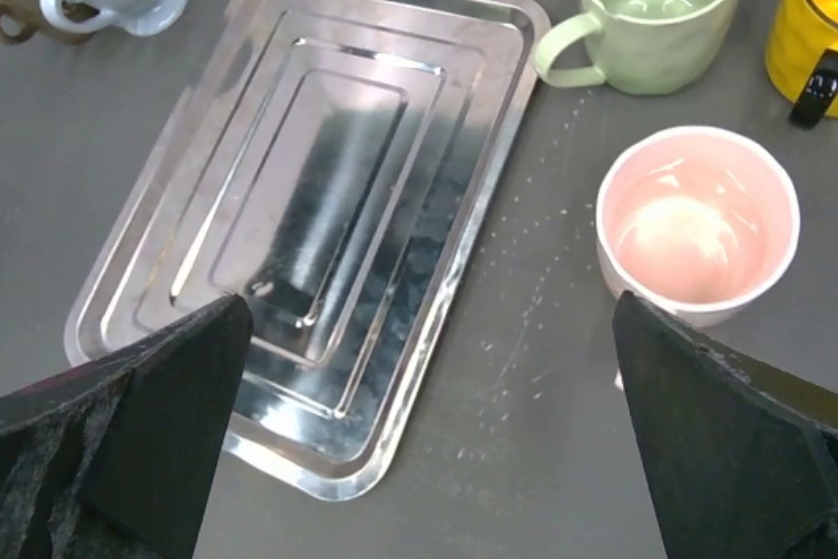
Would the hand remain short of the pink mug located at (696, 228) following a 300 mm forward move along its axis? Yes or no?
No

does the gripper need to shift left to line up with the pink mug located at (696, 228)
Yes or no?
No

